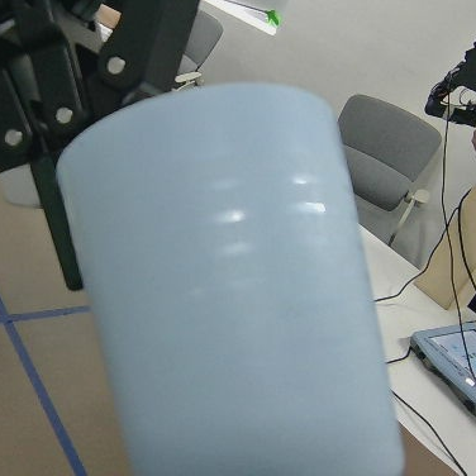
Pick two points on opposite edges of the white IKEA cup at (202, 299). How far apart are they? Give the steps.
Actual span ~ 6.0 cm
Edge pixels: (97, 320), (365, 267)
Span in the image = sqrt((365 - 97)**2 + (320 - 267)**2) = 273 px
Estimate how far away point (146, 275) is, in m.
0.12
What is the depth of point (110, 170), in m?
0.12
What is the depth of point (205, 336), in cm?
11.3
